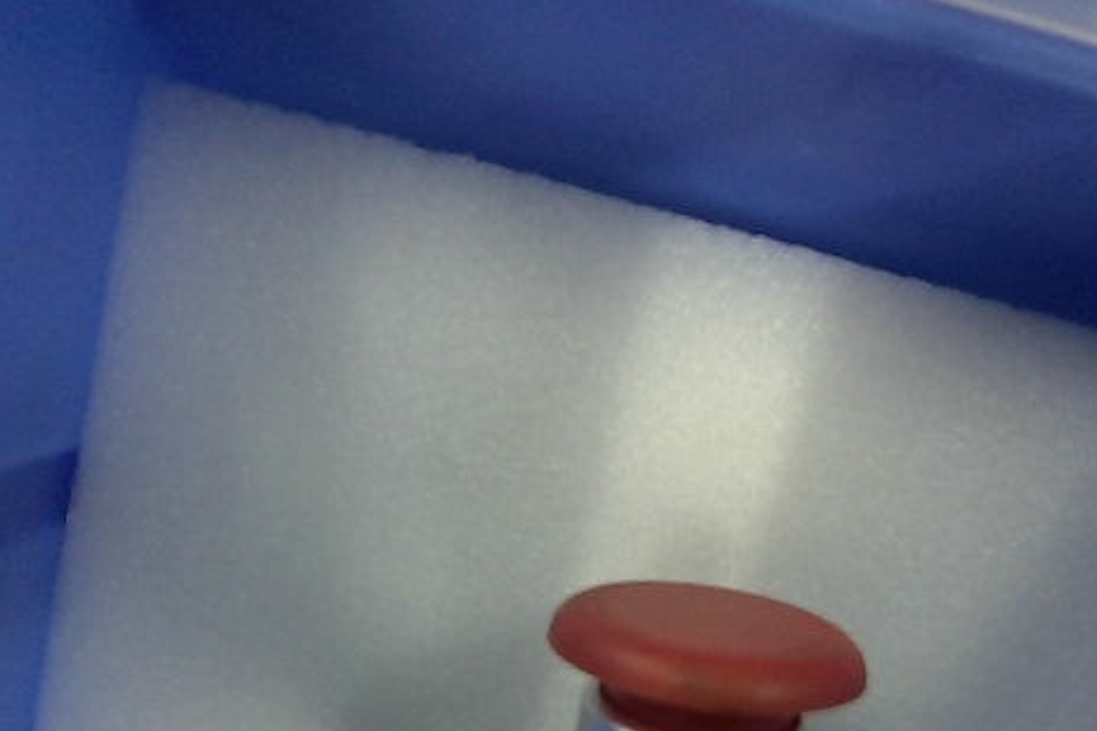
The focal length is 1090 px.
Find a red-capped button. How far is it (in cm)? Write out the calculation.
Pixel: (717, 665)
Endpoints: (552, 644), (864, 685)
Apparent size = √((864 - 552)² + (685 - 644)²) = 315 px
Physical size ≈ 3.8 cm
Distance from the camera = focal length × physical size / apparent size = 1090 × 3.8 / 315 = 13.1 cm
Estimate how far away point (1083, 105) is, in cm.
11.7
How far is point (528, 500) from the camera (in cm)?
15.9
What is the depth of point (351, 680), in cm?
16.4
